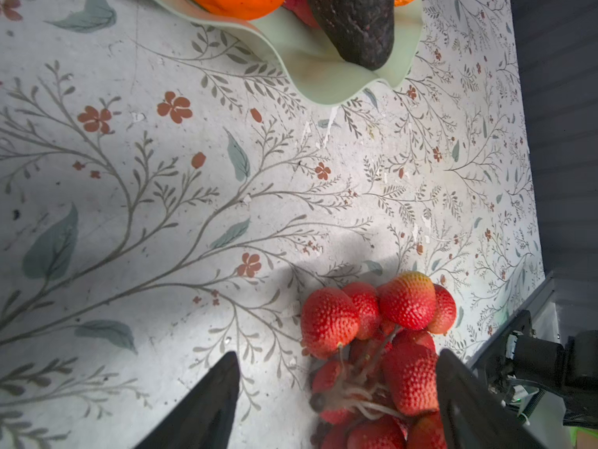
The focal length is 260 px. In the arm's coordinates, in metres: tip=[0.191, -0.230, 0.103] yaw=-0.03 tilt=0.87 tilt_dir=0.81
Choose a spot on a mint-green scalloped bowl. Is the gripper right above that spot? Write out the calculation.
Mint-green scalloped bowl: at (296, 46)
Spot straight below the gripper: (242, 318)
Gap right in the image ≈ 0.028 m
Gap up in the image ≈ 0.182 m
Image right, in the arm's axes = (cos(yaw), sin(yaw)) = (cos(-0.03), sin(-0.03)) = (1.000, -0.030)
Image up, in the arm's axes = (-sin(yaw), cos(yaw)) = (0.030, 1.000)
Move = gap right · image right + gap up · image up = 0.028 · (1.000, -0.030) + 0.182 · (0.030, 1.000) = (0.033, 0.181) m
Target = tip + move = (0.191, -0.230) + (0.033, 0.181) = (0.224, -0.049) m
Distance to move = √(0.033² + 0.181²) = 0.184 m
Lined up (within 0.02 m)? 0.184 ≥ 0.02, so no
